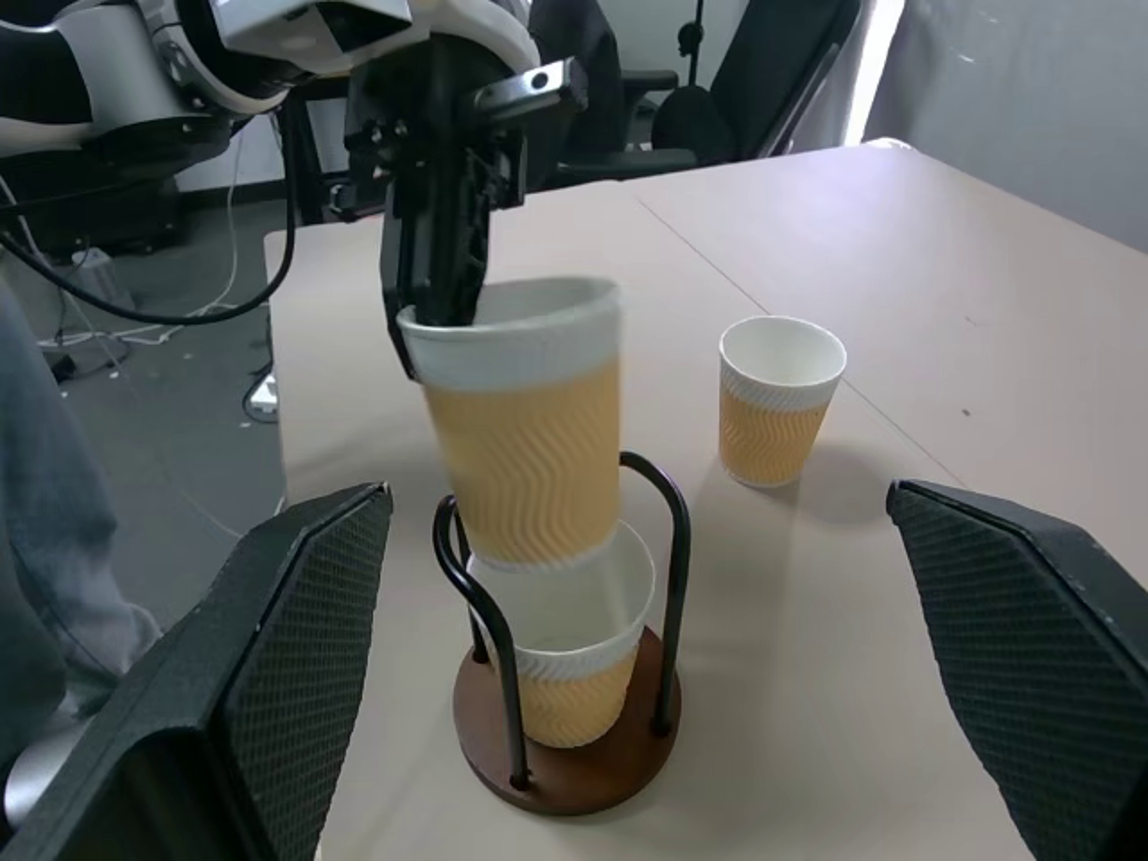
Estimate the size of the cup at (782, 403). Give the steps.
Actual size ≈ 9.8 cm
Edges: (782, 318), (782, 483)
Size in the image = 483 − 318 = 165 px
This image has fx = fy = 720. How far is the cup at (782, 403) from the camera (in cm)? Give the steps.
Distance = focal length × actual size ÷ size in the image = 720 × 9.8 ÷ 165 = 42.8 cm
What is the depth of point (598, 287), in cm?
22.2
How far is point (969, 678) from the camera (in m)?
0.08
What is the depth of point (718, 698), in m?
0.32
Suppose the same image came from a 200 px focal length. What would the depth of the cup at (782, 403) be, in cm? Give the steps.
Distance = focal length × actual size ÷ size in the image = 200 × 9.8 ÷ 165 = 11.9 cm
